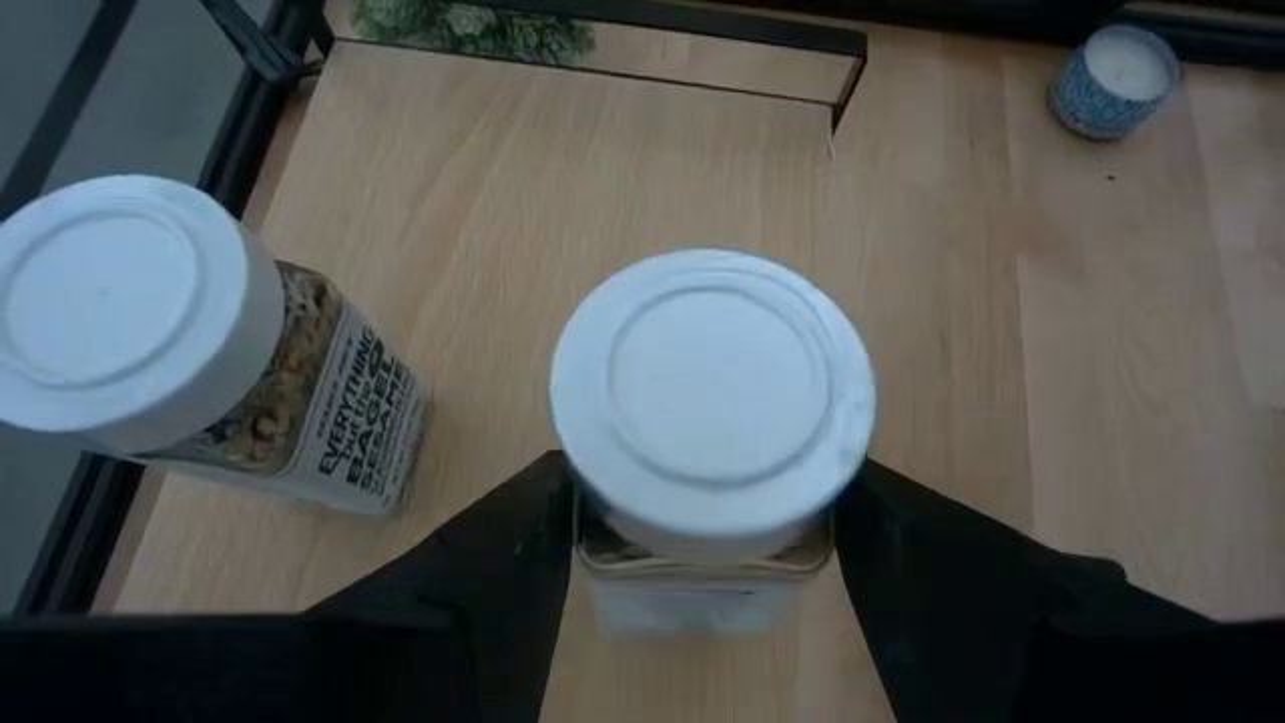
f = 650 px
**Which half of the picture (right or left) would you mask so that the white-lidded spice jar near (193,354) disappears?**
left

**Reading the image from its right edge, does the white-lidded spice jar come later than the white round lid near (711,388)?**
yes

